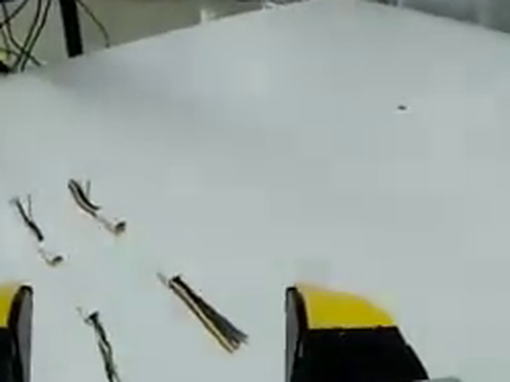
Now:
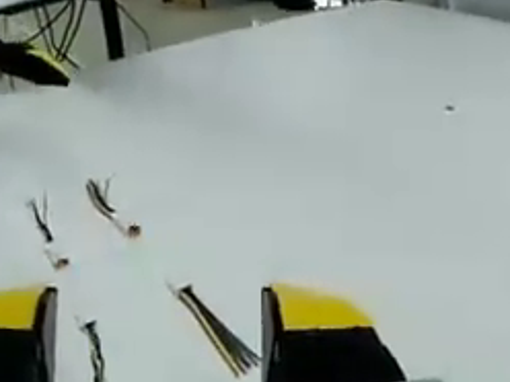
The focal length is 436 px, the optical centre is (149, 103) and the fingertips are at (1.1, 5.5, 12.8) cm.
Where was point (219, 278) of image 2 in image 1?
[203, 268]
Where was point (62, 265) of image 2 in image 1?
[57, 263]
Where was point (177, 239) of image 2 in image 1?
[160, 232]
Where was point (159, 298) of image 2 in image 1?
[152, 289]
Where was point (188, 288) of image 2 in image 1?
[178, 278]
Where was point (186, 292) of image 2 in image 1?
[176, 282]
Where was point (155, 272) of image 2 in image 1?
[145, 265]
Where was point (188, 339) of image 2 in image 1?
[184, 325]
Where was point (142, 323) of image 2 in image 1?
[140, 312]
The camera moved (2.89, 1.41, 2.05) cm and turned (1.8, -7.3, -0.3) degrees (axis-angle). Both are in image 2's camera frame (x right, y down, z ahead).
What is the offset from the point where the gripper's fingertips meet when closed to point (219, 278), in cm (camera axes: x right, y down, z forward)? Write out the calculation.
Same point in image 1: (203, 268)
Lens distortion: large, but it mostly cancels out here
Corrected for the turn = (203, 268) rotated by (-1.8, 7.3, 0.3) degrees = (261, 289)
Disparity in x = 261 - 219 = 42 px
Pixels from centre = 261 - 149 = 112 px
Depth = (focal length * move right - pixels from centre * move ahead) / disparity = (436 * 2.89 - 112 * 2.05) / 42 = (1260.04 - 229.6) / 42 = 1030.44 / 42 = 24.5 cm
Right of the camera ~ 4.2 cm
Down from the camera ~ 10.6 cm
Offset = (right, down, depth) - fingertips = (4.2, 10.6, 24.5) - (1.1, 5.5, 12.8) = (3.1, 5.1, 11.7) cm
Would the fingertips close on that exact spot? no
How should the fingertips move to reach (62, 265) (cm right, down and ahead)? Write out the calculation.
Same point in image 1: (57, 263)
Lens distortion: large, but it mostly cancels out here
Corrected for the turn = (57, 263) rotated by (-1.8, 7.3, 0.3) degrees = (112, 275)
Disparity in x = 112 - 62 = 50 px
Pixels from centre = 112 - 149 = -37 px
Depth = (focal length * move right - pixels from centre * move ahead) / disparity = (436 * 2.89 - (-37) * 2.05) / 50 = (1260.04 - (-75.85)) / 50 = 1335.89 / 50 = 26.7 cm
Right of the camera ~ -5.7 cm
Down from the camera ~ 10.7 cm
Offset = (right, down, depth) - fingertips = (-5.7, 10.7, 26.7) - (1.1, 5.5, 12.8) = (-6.8, 5.2, 13.9) cm
Would the fingertips close on that exact spot? no
